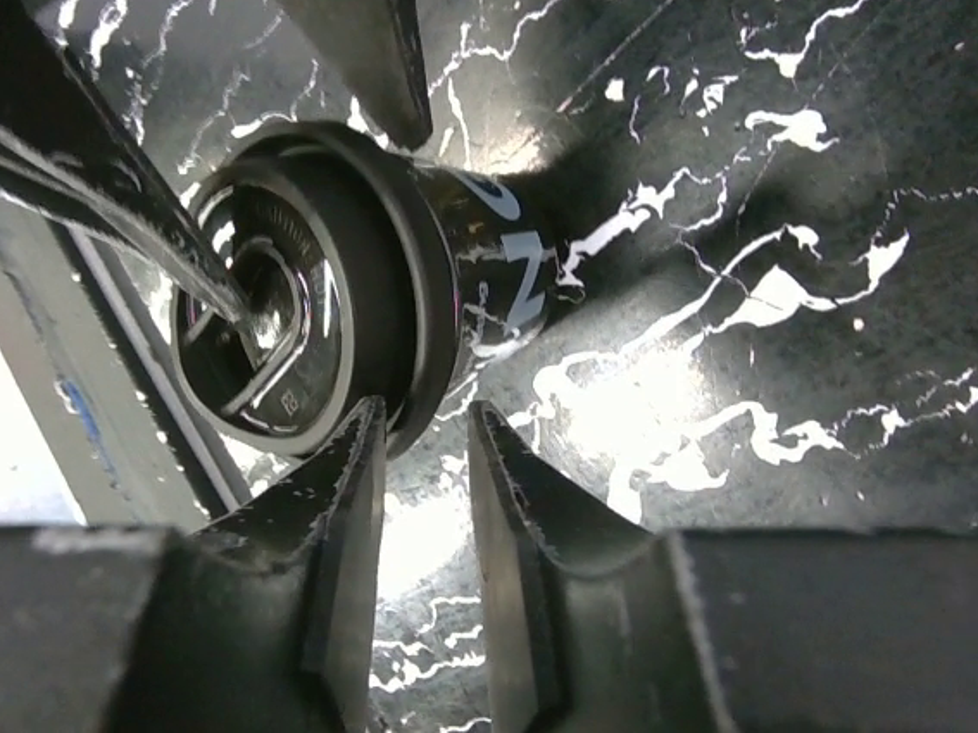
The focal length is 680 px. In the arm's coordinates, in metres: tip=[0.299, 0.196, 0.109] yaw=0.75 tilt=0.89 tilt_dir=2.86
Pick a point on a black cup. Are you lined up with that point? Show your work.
Black cup: at (395, 275)
Spot straight below the gripper: (439, 408)
Gap right in the picture: about -0.007 m
Gap up in the picture: about 0.031 m
Picture right, in the arm's axes = (cos(yaw), sin(yaw)) = (cos(0.75), sin(0.75)) = (0.732, 0.682)
Picture up, in the arm's axes = (-sin(yaw), cos(yaw)) = (-0.682, 0.732)
Move = gap right * picture right + gap up * picture up = -0.007 * (0.732, 0.682) + 0.031 * (-0.682, 0.732) = (-0.026, 0.018) m
New position = tip + move = (0.299, 0.196) + (-0.026, 0.018) = (0.273, 0.214) m
Length of the move = sqrt((-0.026)^2 + 0.018^2) = 0.032 m
Lined up (within 0.02 m)? 0.032 >= 0.02, so no
